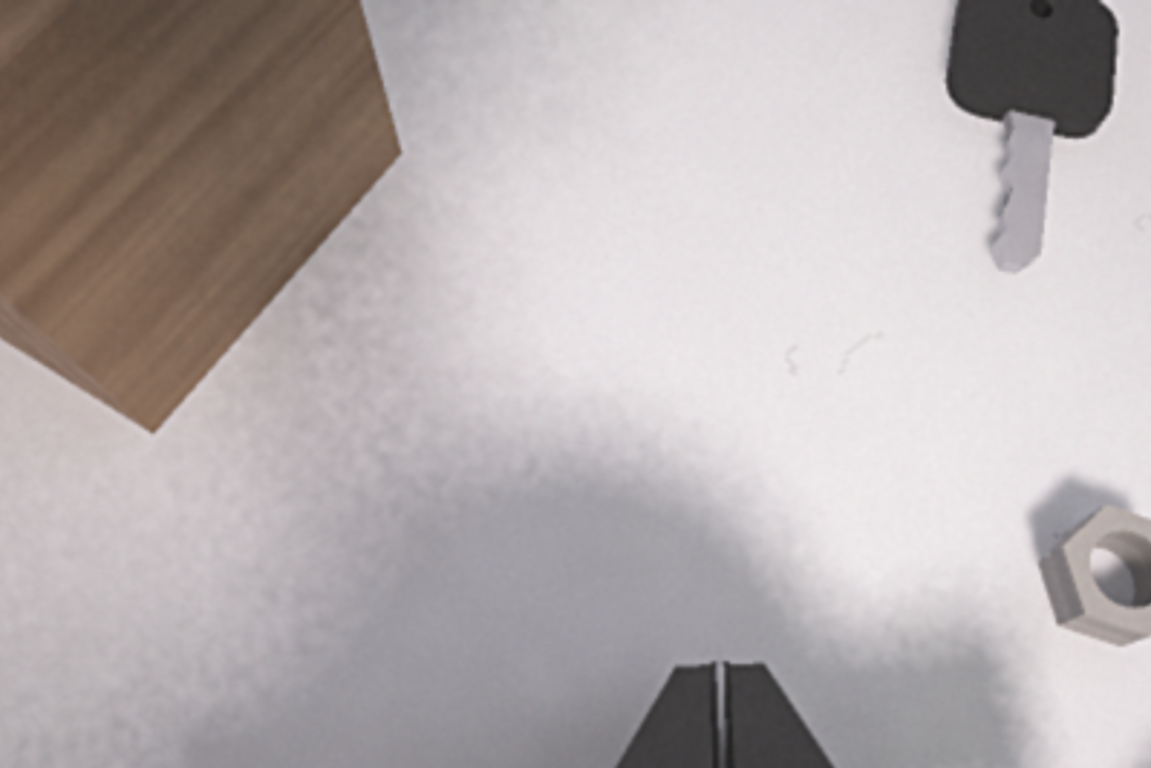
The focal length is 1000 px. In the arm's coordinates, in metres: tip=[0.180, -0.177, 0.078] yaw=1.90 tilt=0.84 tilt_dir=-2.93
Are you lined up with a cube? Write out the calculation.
Cube: pixel (87, 166)
Spot straight below the gripper: (715, 708)
Error right in the image: about -0.067 m
Error up in the image: about 0.049 m
Image right, in the arm's axes = (cos(yaw), sin(yaw)) = (cos(1.90), sin(1.90)) = (-0.323, 0.946)
Image up, in the arm's axes = (-sin(yaw), cos(yaw)) = (-0.946, -0.323)
Move = error right * image right + error up * image up = -0.067 * (-0.323, 0.946) + 0.049 * (-0.946, -0.323) = (-0.025, -0.079) m
New position = tip + move = (0.180, -0.177) + (-0.025, -0.079) = (0.155, -0.256) m
Distance to move = sqrt((-0.025)^2 + (-0.079)^2) = 0.083 m
Lined up (within 0.02 m)? 0.083 >= 0.02, so no
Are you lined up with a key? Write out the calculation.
Key: pixel (1031, 93)
Spot straight below the gripper: (715, 708)
Error right in the image: about 0.054 m
Error up in the image: about 0.098 m
Image right, in the arm's axes = (cos(yaw), sin(yaw)) = (cos(1.90), sin(1.90)) = (-0.323, 0.946)
Image up, in the arm's axes = (-sin(yaw), cos(yaw)) = (-0.946, -0.323)
Move = error right * image right + error up * image up = 0.054 * (-0.323, 0.946) + 0.098 * (-0.946, -0.323) = (-0.110, 0.019) m
New position = tip + move = (0.180, -0.177) + (-0.110, 0.019) = (0.070, -0.158) m
Distance to move = sqrt((-0.110)^2 + 0.019^2) = 0.112 m
Lined up (within 0.02 m)? 0.112 >= 0.02, so no
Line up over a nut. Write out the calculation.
Nut: pixel (1143, 564)
Spot straight below the gripper: (715, 708)
Error right in the image: about 0.061 m
Error up in the image: about 0.019 m
Image right, in the arm's axes = (cos(yaw), sin(yaw)) = (cos(1.90), sin(1.90)) = (-0.323, 0.946)
Image up, in the arm's axes = (-sin(yaw), cos(yaw)) = (-0.946, -0.323)
Move = error right * image right + error up * image up = 0.061 * (-0.323, 0.946) + 0.019 * (-0.946, -0.323) = (-0.038, 0.052) m
New position = tip + move = (0.180, -0.177) + (-0.038, 0.052) = (0.142, -0.125) m
Distance to move = sqrt((-0.038)^2 + 0.052^2) = 0.064 m
Already lined up (within 0.02 m)? 0.064 >= 0.02, so no
